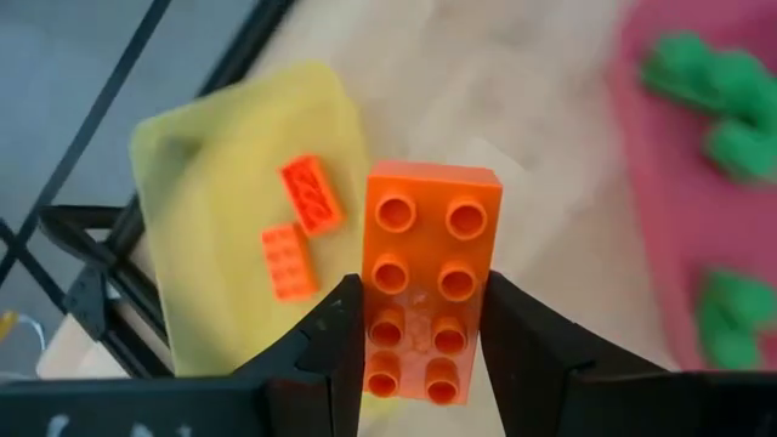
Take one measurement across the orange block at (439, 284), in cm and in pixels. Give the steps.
True span ≈ 3.0 cm
Edge pixels: (361, 278), (484, 288)
Span in pixels = sqrt((484 - 361)^2 + (288 - 278)^2) = 123 px
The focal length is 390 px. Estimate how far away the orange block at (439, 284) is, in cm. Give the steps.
Depth = focal length * true span / span in pixels = 390 * 3.0 / 123 = 9.5 cm
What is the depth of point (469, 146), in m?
0.312
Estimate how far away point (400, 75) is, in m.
0.327
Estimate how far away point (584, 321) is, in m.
0.288
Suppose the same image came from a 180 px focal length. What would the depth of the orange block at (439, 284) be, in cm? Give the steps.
Depth = focal length * true span / span in pixels = 180 * 3.0 / 123 = 4.4 cm
